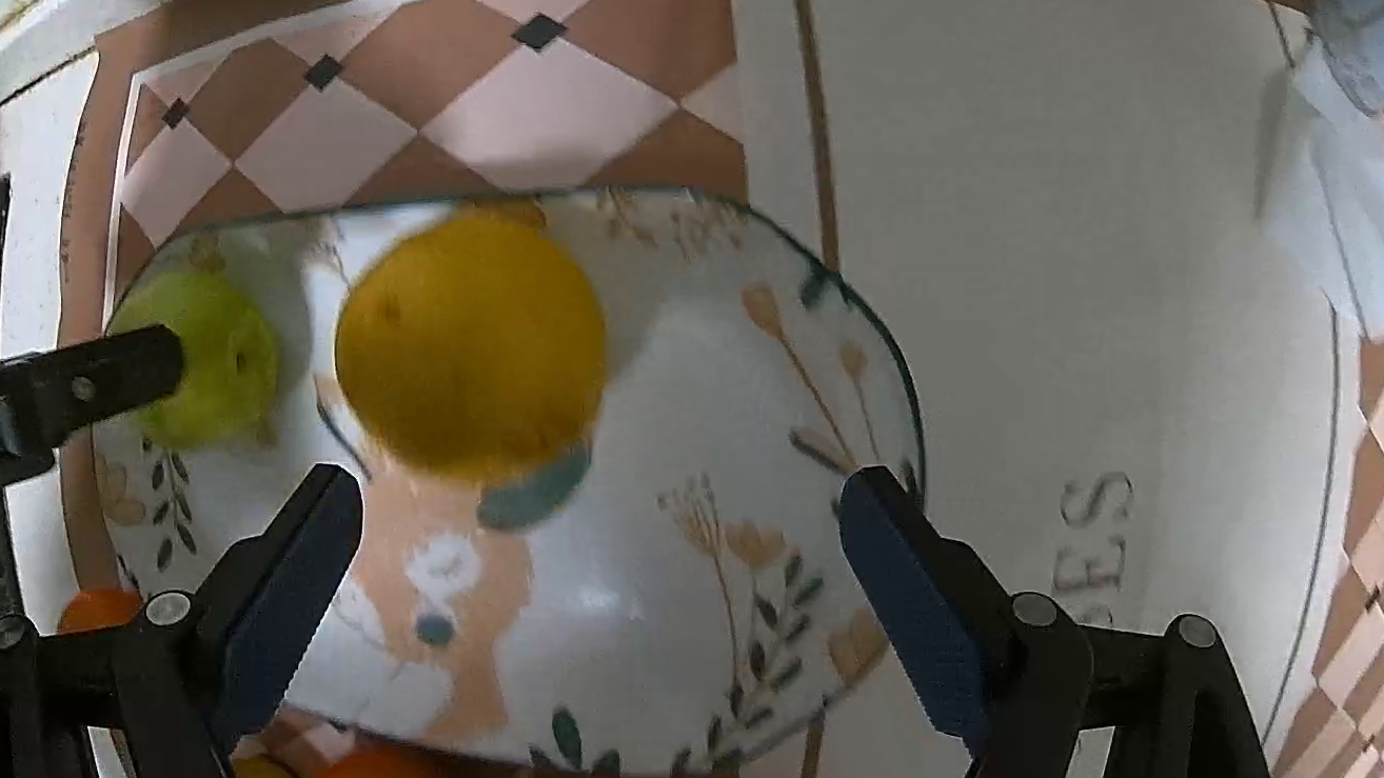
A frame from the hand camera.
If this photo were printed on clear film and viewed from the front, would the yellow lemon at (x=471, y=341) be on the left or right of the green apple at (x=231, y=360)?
right
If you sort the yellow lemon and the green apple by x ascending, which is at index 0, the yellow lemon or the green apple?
the green apple
